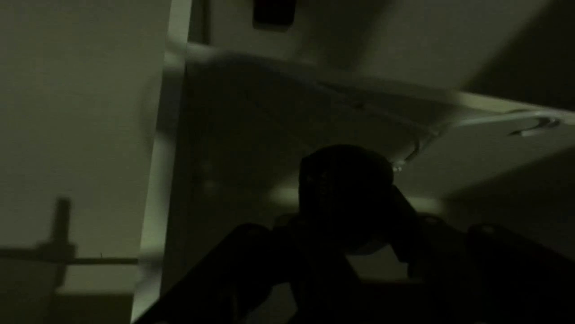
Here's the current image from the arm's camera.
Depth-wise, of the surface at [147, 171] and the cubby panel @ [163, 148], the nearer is the cubby panel @ [163, 148].
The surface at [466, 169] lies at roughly 47.3 centimeters from the camera.
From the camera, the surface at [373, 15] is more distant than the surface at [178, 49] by 21.0 centimeters.
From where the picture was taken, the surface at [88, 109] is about 56.8 centimeters away.
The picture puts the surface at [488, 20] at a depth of 43.0 centimeters.
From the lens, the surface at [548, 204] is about 69.2 centimeters away.
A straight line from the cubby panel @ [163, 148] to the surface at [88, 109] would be 47.0 centimeters long.
